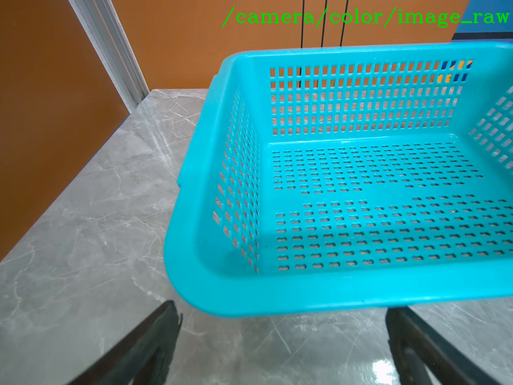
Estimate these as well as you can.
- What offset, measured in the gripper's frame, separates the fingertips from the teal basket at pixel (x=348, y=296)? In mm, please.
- 23mm to the right / 22mm up / 10mm back
